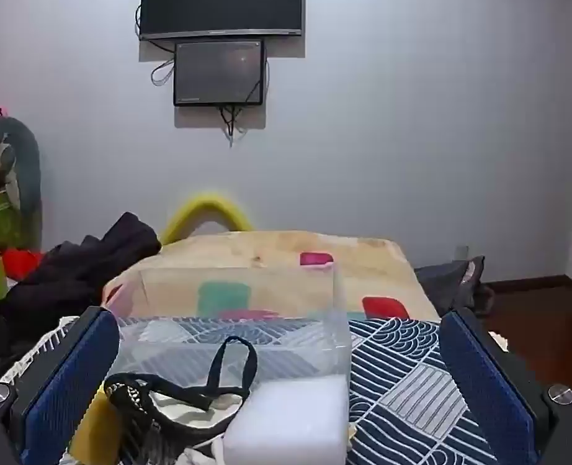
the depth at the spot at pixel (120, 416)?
0.9 feet.
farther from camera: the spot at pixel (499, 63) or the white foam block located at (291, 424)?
The spot at pixel (499, 63).
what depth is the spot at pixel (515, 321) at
5.5 feet.
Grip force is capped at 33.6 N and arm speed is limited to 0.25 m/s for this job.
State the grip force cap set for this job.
33.6 N
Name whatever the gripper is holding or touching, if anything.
Nothing, the gripper looks open and empty
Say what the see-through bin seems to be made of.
It seems to be made of clear plastic.
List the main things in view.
Wall-mounted screen, clear bin, black-and-white bag, white block, patterned bedding, dark clothing
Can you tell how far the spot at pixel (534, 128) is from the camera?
5.5 feet.
